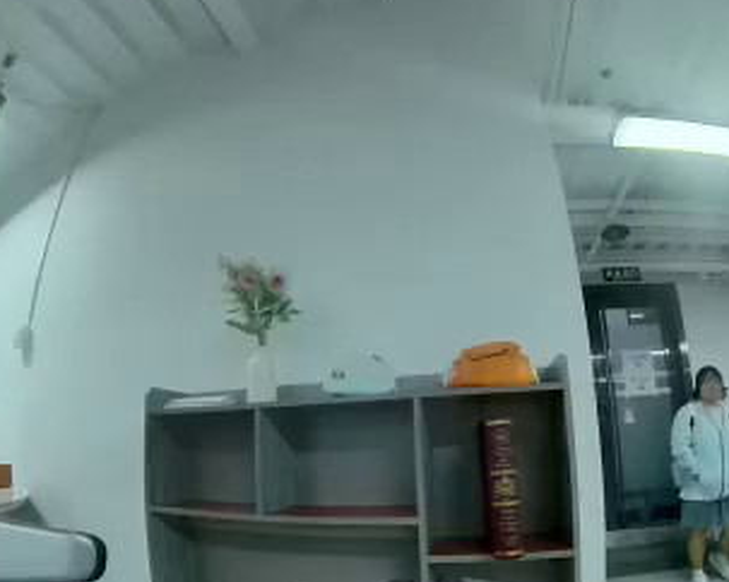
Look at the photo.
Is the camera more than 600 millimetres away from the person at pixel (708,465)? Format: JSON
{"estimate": true}
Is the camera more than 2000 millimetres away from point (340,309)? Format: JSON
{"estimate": false}
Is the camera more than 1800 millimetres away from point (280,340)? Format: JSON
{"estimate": false}
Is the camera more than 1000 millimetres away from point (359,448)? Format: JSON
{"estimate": false}
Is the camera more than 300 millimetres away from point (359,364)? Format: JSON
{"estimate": true}
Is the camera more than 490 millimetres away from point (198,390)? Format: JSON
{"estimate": true}
